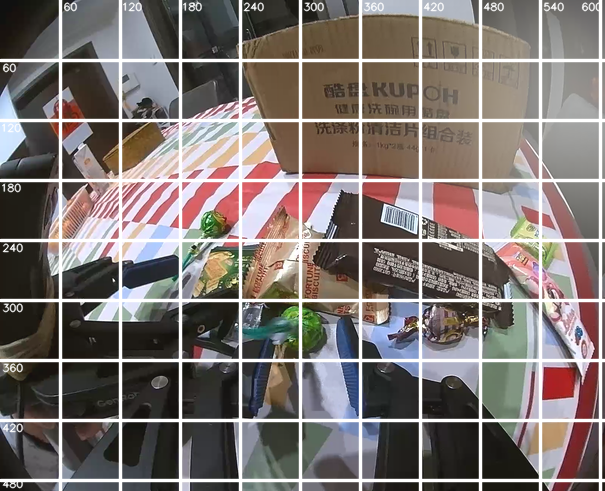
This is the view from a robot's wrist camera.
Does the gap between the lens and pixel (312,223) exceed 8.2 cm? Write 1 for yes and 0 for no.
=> 1
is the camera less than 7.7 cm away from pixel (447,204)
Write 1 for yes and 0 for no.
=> 0
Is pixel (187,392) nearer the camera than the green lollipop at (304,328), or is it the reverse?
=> pixel (187,392)
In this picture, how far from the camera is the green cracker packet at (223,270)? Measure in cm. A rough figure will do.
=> 17 cm
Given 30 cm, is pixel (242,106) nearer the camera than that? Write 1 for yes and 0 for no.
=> 0
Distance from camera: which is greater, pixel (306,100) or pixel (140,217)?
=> pixel (140,217)
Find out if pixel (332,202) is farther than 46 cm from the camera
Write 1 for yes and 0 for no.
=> 0
